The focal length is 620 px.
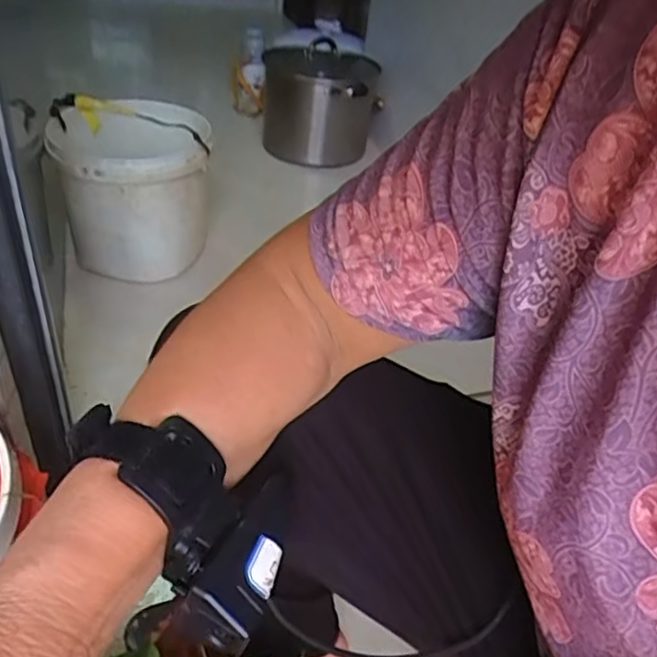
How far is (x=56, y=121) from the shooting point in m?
1.102

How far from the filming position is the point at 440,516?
417mm

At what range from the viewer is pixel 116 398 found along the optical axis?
867 mm

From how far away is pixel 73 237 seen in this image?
3.718 feet

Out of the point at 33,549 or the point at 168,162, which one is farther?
the point at 168,162

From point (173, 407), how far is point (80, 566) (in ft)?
0.231

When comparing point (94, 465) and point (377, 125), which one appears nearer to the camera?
point (94, 465)

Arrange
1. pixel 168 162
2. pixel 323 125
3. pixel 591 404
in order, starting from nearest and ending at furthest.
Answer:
pixel 591 404 → pixel 168 162 → pixel 323 125

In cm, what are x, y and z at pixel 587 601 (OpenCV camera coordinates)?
(9.8, 10.3, 23.4)

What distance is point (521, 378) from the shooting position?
26.0 cm

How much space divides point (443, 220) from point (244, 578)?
6.41 inches

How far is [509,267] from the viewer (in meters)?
0.229

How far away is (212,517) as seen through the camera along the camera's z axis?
260mm

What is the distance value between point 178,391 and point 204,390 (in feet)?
0.036

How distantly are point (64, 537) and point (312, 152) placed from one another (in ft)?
4.891

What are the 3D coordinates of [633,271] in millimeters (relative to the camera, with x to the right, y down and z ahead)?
(98, -18, 198)

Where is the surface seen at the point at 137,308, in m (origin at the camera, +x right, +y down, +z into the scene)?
(-0.336, -0.035, 1.086)

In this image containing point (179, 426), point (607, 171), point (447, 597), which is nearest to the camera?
point (607, 171)

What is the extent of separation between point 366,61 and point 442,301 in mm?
1431

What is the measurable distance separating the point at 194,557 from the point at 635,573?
16.6 centimetres

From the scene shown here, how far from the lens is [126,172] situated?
955 millimetres

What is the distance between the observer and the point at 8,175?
0.577 metres
